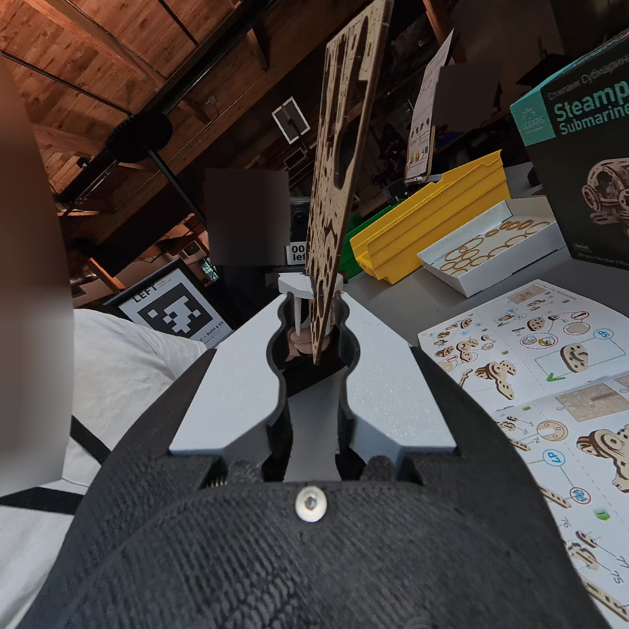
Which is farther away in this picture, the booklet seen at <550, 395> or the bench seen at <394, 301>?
the bench

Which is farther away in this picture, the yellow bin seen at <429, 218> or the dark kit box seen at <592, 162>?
the yellow bin

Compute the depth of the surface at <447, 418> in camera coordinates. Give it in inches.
2.7 in

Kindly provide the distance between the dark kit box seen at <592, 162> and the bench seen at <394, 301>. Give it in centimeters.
30.0 cm

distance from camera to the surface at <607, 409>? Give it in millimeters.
159 mm

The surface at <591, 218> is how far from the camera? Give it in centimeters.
23.9 cm

